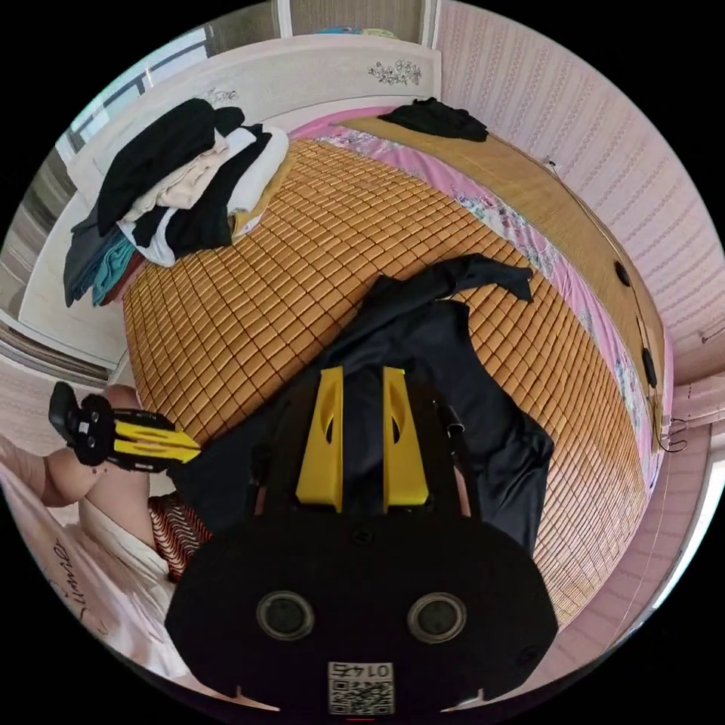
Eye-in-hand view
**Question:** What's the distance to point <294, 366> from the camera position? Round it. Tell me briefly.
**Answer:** 31 cm, roughly.

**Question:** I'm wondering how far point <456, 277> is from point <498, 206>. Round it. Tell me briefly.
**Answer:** roughly 39 cm

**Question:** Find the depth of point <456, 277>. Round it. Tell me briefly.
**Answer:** The camera is 33 cm from point <456, 277>.

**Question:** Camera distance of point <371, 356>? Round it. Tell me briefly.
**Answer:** The depth is 31 cm.

